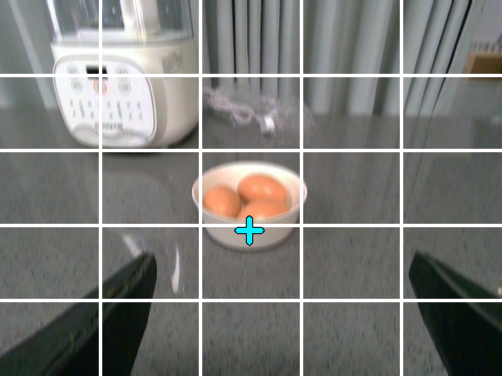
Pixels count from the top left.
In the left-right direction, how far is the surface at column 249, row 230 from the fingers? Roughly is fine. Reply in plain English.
For the surface at column 249, row 230: 10 millimeters to the left.

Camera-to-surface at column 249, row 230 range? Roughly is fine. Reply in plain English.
Roughly 285 millimeters.

